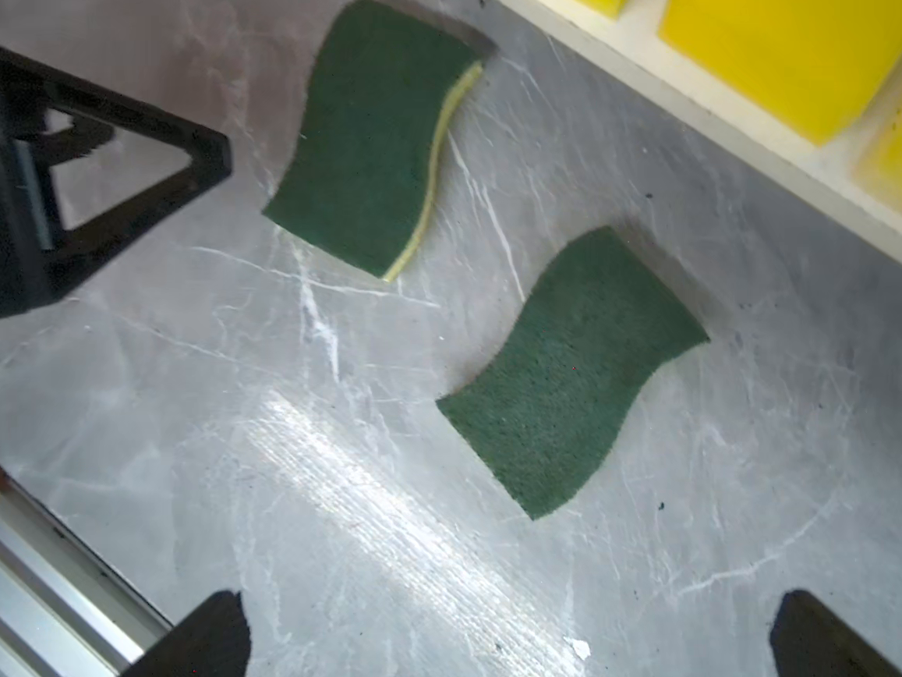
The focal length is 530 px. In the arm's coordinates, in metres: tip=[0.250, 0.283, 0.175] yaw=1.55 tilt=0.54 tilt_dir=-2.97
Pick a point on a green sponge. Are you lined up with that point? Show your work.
Green sponge: pixel (599, 325)
Where the gripper would land: (547, 462)
Error right in the image ~ 0.023 m
Error up in the image ~ 0.057 m
Image right, in the arm's axes = (cos(yaw), sin(yaw)) = (cos(1.55), sin(1.55)) = (0.021, 1.000)
Image up, in the arm's axes = (-sin(yaw), cos(yaw)) = (-1.000, 0.021)
Move = error right * image right + error up * image up = 0.023 * (0.021, 1.000) + 0.057 * (-1.000, 0.021) = (-0.057, 0.024) m
New position = tip + move = (0.250, 0.283) + (-0.057, 0.024) = (0.193, 0.307) m
Length of the move = sqrt((-0.057)**2 + 0.024**2) = 0.062 m
Lined up (within 0.02 m)? 0.062 >= 0.02, so no
